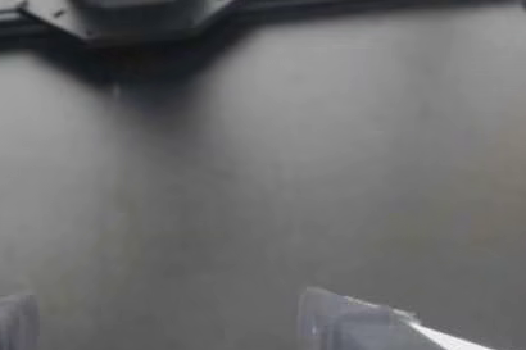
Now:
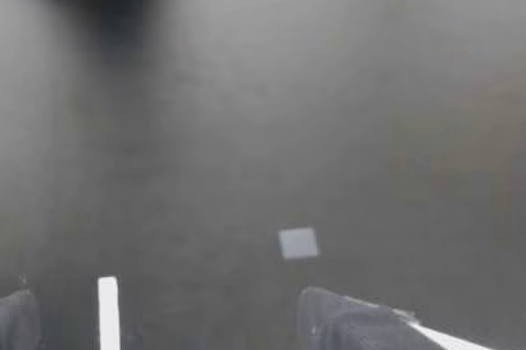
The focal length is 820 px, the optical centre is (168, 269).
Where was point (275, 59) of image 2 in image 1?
[311, 157]
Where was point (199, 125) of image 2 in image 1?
[238, 221]
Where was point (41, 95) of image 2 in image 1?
[89, 191]
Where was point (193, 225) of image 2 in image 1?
[232, 320]
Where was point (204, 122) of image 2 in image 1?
[243, 218]
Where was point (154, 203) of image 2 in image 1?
[195, 298]
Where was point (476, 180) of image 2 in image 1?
[507, 277]
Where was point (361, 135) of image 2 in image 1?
[394, 232]
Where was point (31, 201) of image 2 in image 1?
[79, 295]
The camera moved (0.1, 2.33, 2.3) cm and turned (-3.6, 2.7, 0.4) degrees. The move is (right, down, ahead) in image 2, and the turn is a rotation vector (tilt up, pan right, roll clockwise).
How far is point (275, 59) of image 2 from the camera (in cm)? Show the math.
Same point in image 1: (311, 157)
Lens distortion: small
With the camera's turn undone = (311, 157) rotated by (3.6, -2.7, -0.4) degrees = (272, 104)
Disparity in y = 104 - 59 = 45 px
Pixels from centre = 104 - 269 = -165 px
Depth = (focal length * move down - pixels from centre * move ahead) / disparity = (820 * 2.33 - (-165) * 2.3) / 45 = (1910.6 - (-379.5)) / 45 = 2290.1 / 45 = 50.9 cm
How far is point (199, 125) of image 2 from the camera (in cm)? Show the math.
Same point in image 1: (238, 221)
Lens distortion: small
With the camera's turn undone = (238, 221) rotated by (3.6, -2.7, -0.4) degrees = (199, 169)
Disparity in y = 169 - 125 = 44 px
Pixels from centre = 169 - 269 = -100 px
Depth = (focal length * move down - pixels from centre * move ahead) / disparity = (820 * 2.33 - (-100) * 2.3) / 44 = (1910.6 - (-230)) / 44 = 2140.6 / 44 = 48.6 cm
